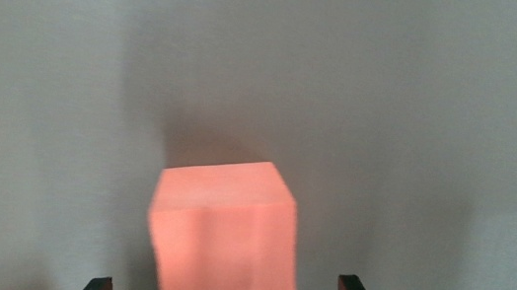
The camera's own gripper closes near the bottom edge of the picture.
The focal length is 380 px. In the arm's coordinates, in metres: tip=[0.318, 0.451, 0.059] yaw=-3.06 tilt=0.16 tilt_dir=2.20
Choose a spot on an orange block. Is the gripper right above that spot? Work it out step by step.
Orange block: pixel (224, 246)
Spot straight below the gripper: (225, 279)
Error right in the picture: about 0.000 m
Error up in the picture: about 0.016 m
Picture right, in the arm's axes = (cos(yaw), sin(yaw)) = (cos(-3.06), sin(-3.06)) = (-0.997, -0.082)
Picture up, in the arm's axes = (-sin(yaw), cos(yaw)) = (0.082, -0.997)
Move = error right * picture right + error up * picture up = 0.000 * (-0.997, -0.082) + 0.016 * (0.082, -0.997) = (0.001, -0.016) m
Goal = tip + move = (0.318, 0.451) + (0.001, -0.016) = (0.319, 0.435) m
Distance to move = sqrt(0.001^2 + (-0.016)^2) = 0.016 m
Lined up (within 0.02 m)? 0.016 < 0.02, so yes
